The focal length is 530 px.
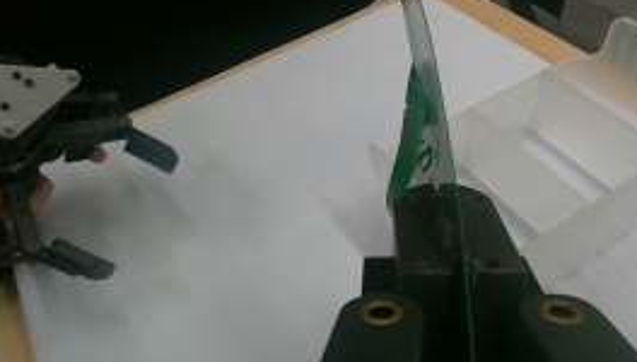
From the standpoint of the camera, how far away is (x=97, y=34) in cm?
128.3

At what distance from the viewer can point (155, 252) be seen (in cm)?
43.3

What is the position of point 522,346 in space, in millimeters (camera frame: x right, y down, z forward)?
(27, 22, 66)

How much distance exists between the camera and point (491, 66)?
518 millimetres

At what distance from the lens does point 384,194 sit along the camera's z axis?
1.398 feet

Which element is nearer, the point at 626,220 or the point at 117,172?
the point at 626,220

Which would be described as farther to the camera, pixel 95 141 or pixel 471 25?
pixel 471 25

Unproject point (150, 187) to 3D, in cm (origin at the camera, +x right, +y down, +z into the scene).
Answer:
(-14.4, 0.6, 48.4)

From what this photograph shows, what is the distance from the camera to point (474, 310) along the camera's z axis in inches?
3.01

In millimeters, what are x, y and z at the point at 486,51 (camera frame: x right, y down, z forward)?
(176, -136, 536)

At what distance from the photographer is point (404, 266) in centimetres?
8.2

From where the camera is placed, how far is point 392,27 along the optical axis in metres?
0.592

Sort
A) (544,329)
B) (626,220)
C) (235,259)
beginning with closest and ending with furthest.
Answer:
(544,329) → (626,220) → (235,259)

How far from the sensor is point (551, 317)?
6.5 centimetres

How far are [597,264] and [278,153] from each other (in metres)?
0.281

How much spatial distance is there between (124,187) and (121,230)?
1.98 inches

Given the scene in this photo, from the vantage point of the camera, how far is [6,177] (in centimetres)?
36.2

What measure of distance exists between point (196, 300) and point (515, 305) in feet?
1.129

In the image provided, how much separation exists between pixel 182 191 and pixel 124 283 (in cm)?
9.3

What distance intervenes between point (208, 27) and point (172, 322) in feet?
3.869

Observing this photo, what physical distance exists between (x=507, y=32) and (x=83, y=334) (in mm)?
509

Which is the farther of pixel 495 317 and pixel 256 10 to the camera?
pixel 256 10

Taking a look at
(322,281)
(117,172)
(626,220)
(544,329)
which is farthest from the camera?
(117,172)
